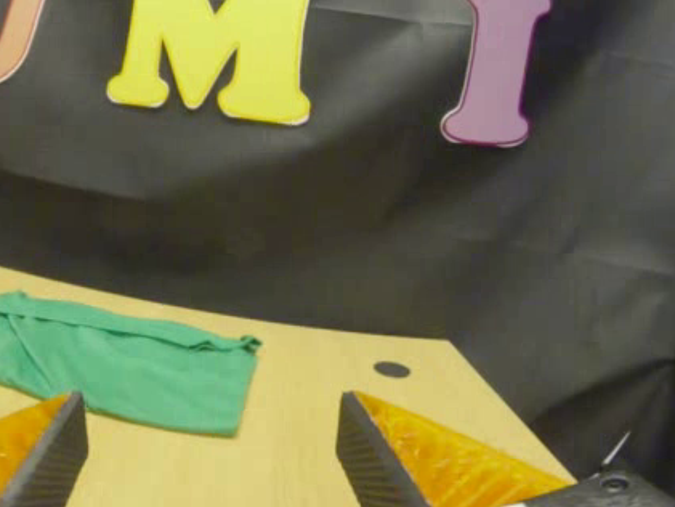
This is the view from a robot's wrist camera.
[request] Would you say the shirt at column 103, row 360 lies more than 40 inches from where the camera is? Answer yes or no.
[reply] no
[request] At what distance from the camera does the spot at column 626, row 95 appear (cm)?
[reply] Roughly 72.9 centimeters from the viewpoint.
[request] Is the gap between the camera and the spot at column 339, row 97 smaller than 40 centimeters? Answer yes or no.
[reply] no
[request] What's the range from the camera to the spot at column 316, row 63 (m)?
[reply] The spot at column 316, row 63 sits about 0.740 meters away.
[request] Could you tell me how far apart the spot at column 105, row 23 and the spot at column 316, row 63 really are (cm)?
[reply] Roughly 38.0 centimeters.
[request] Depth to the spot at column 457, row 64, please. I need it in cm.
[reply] The camera is 72.8 centimeters from the spot at column 457, row 64.
